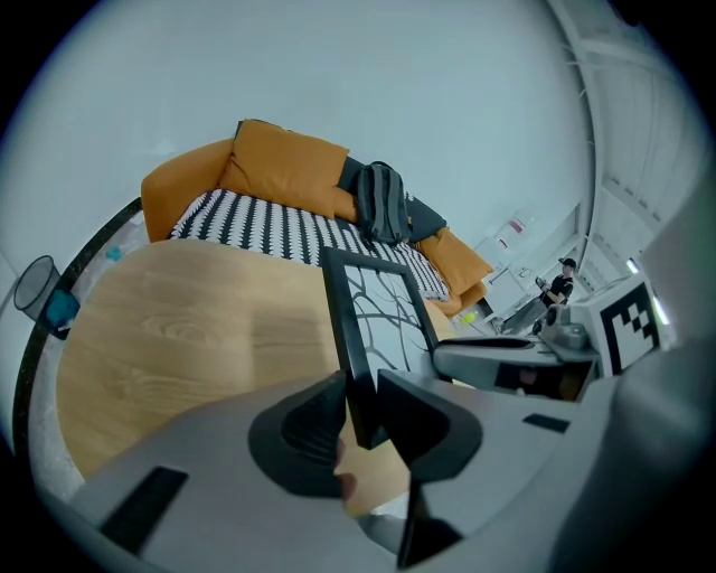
Of the spot at pixel (x=311, y=271) and the spot at pixel (x=448, y=254), which has the smaller depth? -> the spot at pixel (x=311, y=271)
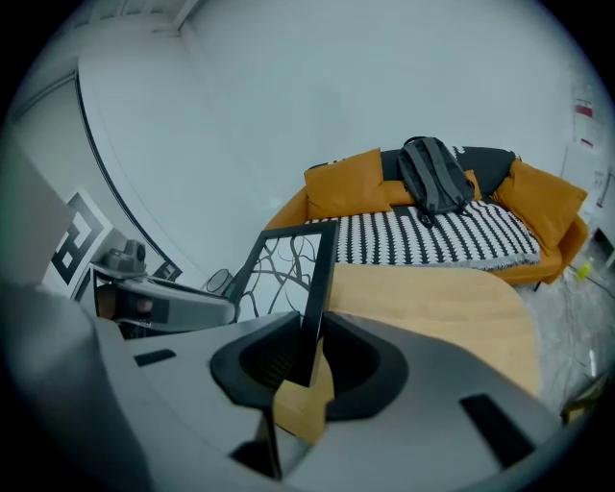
Of the spot at pixel (x=369, y=268) and the spot at pixel (x=389, y=286), which has the smaller depth? -> the spot at pixel (x=389, y=286)
